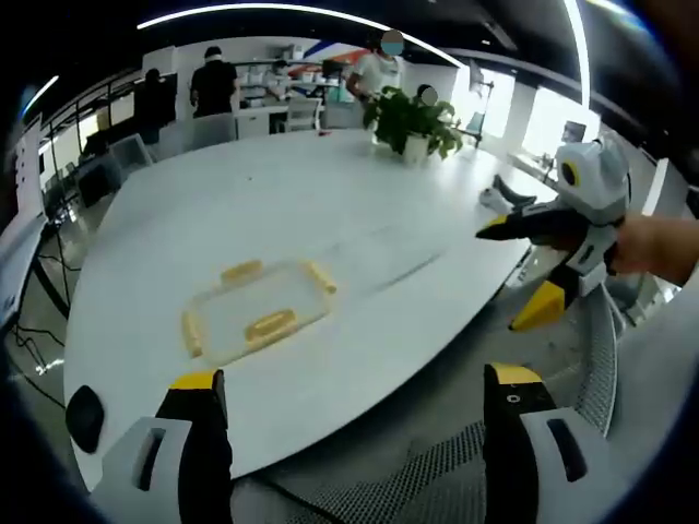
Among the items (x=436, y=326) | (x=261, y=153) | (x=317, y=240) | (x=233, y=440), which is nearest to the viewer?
(x=233, y=440)

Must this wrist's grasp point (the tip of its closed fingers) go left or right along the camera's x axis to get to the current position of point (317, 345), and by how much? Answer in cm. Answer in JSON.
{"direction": "left", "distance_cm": 4.0}

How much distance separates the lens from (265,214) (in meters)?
0.427

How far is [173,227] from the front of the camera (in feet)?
1.195

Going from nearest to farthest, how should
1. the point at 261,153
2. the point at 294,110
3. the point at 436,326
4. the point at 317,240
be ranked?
the point at 436,326
the point at 317,240
the point at 261,153
the point at 294,110

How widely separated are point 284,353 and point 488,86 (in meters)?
2.599

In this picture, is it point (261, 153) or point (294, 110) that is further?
point (294, 110)

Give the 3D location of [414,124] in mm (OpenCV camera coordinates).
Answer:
(202, -475, 683)

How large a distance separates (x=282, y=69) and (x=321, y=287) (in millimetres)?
4845

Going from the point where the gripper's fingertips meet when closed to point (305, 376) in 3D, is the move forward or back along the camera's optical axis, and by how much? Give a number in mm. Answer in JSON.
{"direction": "forward", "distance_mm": 91}

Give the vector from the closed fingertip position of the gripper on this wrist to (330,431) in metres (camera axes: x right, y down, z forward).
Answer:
(-0.021, 0.108, 0.050)

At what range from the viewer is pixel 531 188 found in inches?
40.70

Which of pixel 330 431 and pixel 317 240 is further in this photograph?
pixel 317 240

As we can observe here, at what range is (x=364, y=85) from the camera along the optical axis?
1314 mm

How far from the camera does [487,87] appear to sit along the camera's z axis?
1497mm

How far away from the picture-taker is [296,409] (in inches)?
7.32

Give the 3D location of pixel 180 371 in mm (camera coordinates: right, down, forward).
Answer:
(-196, 122, 182)

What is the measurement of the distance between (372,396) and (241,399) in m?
0.133

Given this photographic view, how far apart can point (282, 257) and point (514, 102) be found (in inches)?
241.94

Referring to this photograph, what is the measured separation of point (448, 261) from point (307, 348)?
27.8cm

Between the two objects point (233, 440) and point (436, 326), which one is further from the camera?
point (436, 326)

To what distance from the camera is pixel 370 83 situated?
1295 millimetres

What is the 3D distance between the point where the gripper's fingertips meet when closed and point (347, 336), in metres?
0.138

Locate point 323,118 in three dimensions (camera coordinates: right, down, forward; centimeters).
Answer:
(-37.9, -169.7, 233.7)

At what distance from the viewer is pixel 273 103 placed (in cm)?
311.9

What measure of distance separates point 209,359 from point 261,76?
5.264m

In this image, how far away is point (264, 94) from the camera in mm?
3155
